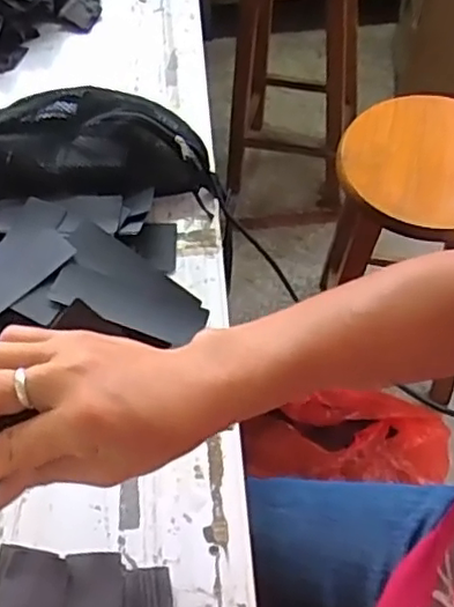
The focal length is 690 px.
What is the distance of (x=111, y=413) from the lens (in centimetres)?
32.6

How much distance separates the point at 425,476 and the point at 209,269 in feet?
2.21

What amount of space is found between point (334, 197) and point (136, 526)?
131.3 centimetres

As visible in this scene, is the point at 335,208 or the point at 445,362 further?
the point at 335,208

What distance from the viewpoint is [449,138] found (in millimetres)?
1143

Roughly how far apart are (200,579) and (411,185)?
76.4 cm

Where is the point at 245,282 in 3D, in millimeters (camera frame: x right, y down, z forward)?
(43, -51, 1637)

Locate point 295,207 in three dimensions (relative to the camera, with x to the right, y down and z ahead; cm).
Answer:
(17.6, -25.1, 178.9)

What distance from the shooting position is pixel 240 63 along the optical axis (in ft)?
5.73

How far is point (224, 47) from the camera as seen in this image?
2.09 metres

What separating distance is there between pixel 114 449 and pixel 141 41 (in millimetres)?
707

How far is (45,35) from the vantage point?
0.92 metres

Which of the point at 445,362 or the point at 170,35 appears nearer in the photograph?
the point at 445,362

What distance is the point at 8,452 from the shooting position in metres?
0.33

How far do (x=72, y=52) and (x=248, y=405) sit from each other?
69.2cm

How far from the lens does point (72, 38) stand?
92.4cm

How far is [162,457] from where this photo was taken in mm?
361

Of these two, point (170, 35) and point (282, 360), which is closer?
point (282, 360)

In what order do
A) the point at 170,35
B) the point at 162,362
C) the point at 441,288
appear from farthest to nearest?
the point at 170,35 → the point at 441,288 → the point at 162,362

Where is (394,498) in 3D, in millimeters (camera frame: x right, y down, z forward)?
(148, 172, 633)

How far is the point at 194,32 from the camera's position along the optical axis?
0.92 meters

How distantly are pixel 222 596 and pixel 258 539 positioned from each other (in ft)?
0.25

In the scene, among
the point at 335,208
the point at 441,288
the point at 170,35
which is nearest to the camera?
the point at 441,288
